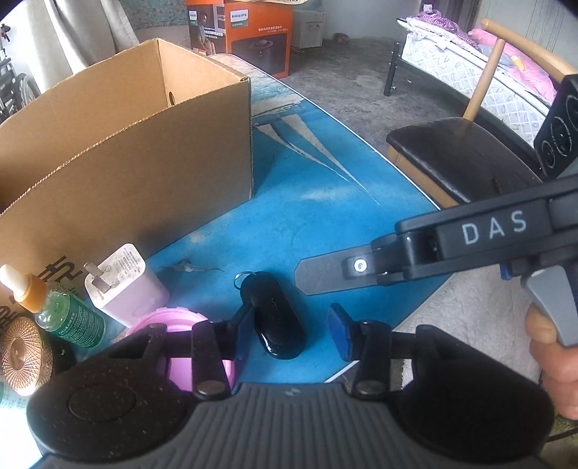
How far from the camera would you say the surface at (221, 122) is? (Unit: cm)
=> Around 15.4 centimetres.
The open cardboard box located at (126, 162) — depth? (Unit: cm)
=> Around 12.7 centimetres.
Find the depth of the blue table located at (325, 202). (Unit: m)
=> Around 0.249 metres.
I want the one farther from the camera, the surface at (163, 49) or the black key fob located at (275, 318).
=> The surface at (163, 49).
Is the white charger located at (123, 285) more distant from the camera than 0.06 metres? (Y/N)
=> Y.
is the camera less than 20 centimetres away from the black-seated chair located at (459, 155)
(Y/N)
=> N.
